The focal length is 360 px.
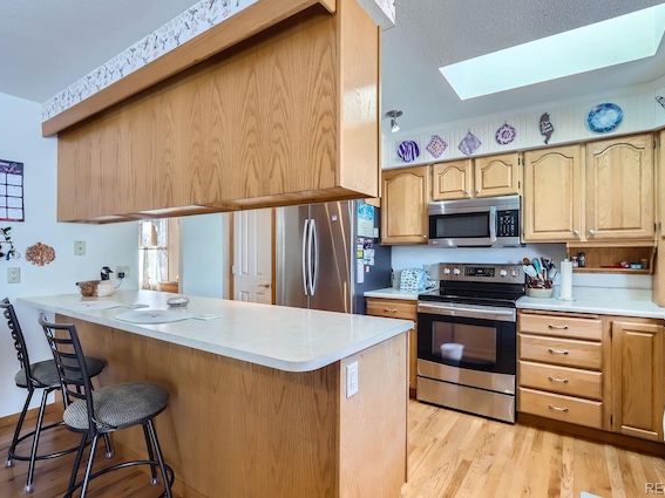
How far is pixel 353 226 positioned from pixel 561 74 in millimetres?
1788

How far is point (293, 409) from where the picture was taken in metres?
1.41

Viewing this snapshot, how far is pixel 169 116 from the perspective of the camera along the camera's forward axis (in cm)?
187

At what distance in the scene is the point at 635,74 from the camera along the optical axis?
85.0 inches

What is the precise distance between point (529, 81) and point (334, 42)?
1.72 m

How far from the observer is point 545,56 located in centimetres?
229

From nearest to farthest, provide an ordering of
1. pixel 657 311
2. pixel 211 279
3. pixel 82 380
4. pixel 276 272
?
pixel 82 380 < pixel 657 311 < pixel 276 272 < pixel 211 279

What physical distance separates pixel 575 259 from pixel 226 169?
274cm

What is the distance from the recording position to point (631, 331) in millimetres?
2151

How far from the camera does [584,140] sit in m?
2.53

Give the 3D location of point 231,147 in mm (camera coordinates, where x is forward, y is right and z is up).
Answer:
(1614, -448, 456)

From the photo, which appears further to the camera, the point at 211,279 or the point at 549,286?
the point at 211,279

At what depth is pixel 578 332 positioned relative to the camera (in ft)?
7.63

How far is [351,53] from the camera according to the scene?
4.39 feet

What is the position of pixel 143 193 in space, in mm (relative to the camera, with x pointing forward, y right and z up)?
(2047, -1058, 310)

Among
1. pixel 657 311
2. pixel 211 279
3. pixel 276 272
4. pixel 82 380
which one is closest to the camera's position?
pixel 82 380

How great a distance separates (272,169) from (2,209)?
228 centimetres

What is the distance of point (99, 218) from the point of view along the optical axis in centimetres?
256

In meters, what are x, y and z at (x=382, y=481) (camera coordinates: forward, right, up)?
(1.50, 0.22, -0.98)

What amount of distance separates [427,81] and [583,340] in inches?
78.6

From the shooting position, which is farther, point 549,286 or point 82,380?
point 549,286

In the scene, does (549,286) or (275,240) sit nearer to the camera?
(549,286)

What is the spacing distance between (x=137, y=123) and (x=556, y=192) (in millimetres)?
2875
